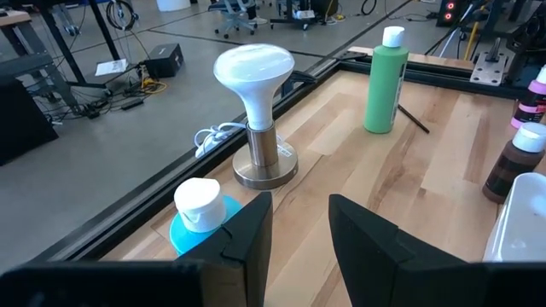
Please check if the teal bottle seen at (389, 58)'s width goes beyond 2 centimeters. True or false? true
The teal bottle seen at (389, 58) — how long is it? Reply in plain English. It's about 16.4 centimeters long.
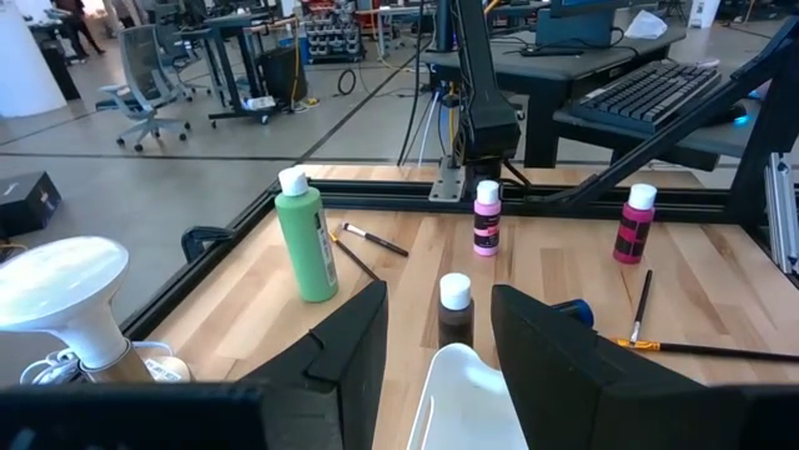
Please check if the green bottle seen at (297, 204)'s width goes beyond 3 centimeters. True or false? true
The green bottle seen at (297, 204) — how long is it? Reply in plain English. It's about 16.3 centimeters long.
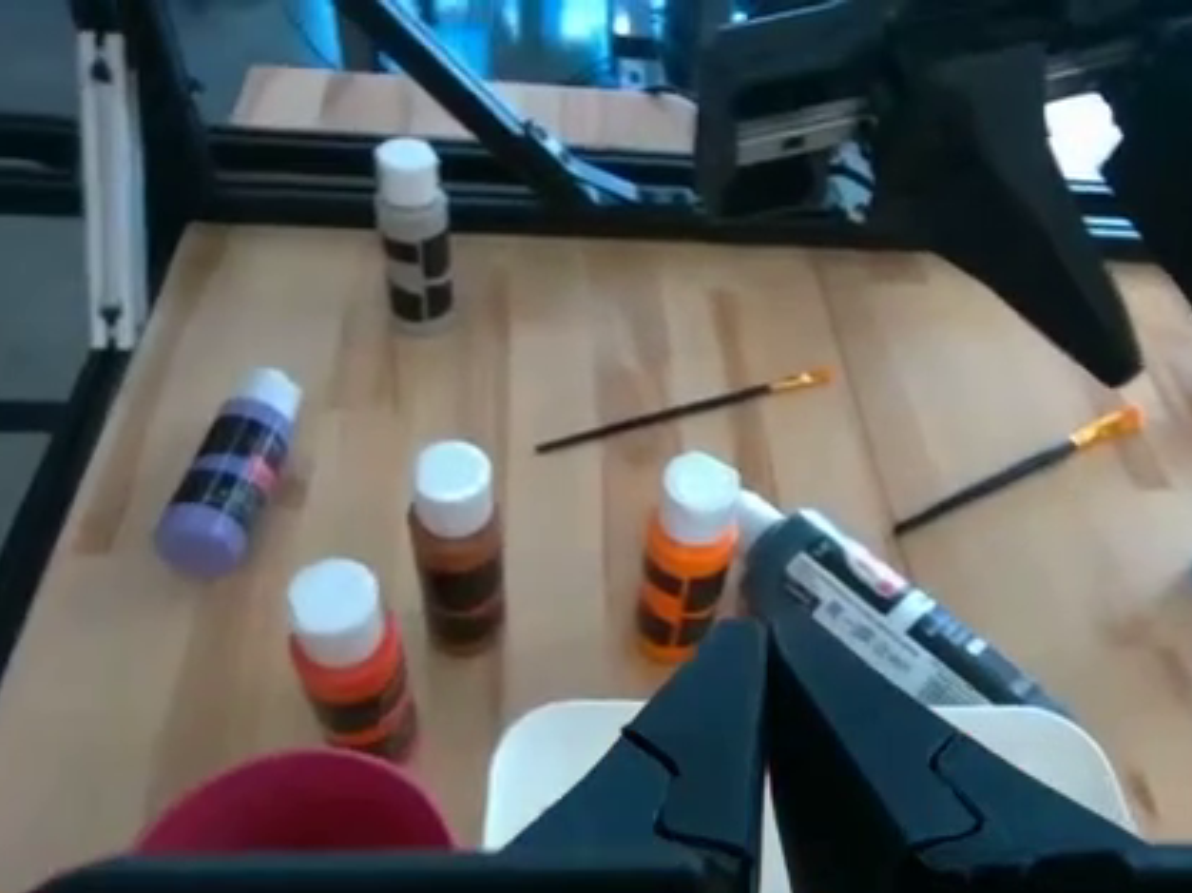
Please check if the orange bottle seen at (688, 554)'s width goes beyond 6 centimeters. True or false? false
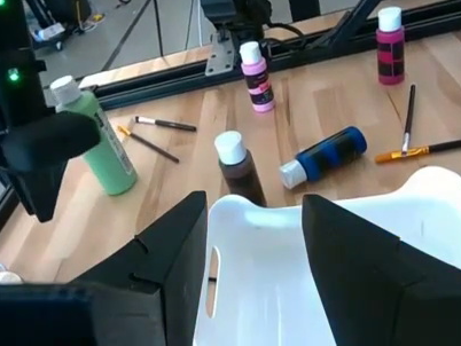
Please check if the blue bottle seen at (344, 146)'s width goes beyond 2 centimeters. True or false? true
